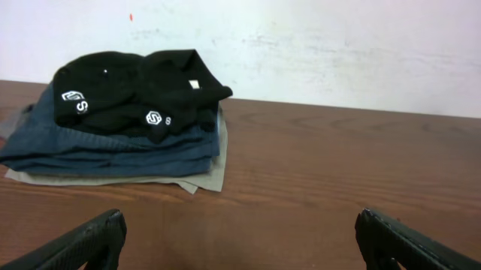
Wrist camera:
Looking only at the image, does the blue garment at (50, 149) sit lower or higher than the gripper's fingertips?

higher

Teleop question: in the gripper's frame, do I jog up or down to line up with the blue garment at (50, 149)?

down

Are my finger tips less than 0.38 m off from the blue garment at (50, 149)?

yes

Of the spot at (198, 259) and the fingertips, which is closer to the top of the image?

the fingertips

